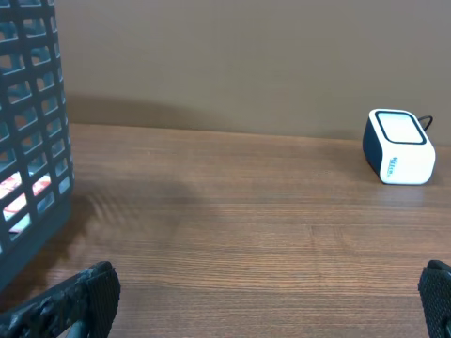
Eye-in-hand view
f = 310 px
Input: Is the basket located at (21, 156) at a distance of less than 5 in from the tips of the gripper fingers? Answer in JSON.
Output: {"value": false}
